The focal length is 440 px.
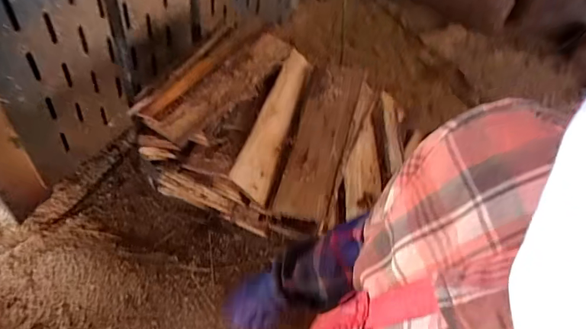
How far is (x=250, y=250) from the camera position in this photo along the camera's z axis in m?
1.613

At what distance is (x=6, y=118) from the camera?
1193 mm

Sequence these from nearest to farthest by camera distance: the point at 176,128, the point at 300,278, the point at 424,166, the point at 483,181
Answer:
the point at 483,181 → the point at 424,166 → the point at 300,278 → the point at 176,128

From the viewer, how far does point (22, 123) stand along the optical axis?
129.4cm

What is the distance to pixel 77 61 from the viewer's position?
1.290 m

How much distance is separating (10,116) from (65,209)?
0.470 m

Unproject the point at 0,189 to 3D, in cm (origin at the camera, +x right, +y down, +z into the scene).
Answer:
(-90.9, 7.6, 129.6)

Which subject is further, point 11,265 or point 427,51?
point 427,51

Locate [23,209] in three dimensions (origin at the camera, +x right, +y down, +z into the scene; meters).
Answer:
(-0.925, 0.155, 1.438)

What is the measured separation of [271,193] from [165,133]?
1.097 ft

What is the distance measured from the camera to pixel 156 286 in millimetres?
1452

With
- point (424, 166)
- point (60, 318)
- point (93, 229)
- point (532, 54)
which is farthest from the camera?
point (532, 54)

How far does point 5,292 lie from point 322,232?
106.4 cm

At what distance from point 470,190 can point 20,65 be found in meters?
1.245

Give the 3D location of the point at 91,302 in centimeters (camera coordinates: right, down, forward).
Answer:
(-65.9, 45.2, 137.9)

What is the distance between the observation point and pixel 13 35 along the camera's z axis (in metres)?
1.067

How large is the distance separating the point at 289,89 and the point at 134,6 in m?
0.574

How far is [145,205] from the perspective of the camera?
5.373ft

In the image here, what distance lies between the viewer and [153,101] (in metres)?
1.157

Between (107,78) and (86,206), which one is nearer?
(107,78)

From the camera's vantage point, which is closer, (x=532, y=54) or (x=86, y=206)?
(x=86, y=206)

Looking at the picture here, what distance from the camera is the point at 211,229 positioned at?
161.4 cm

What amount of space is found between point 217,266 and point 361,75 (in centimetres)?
84.0
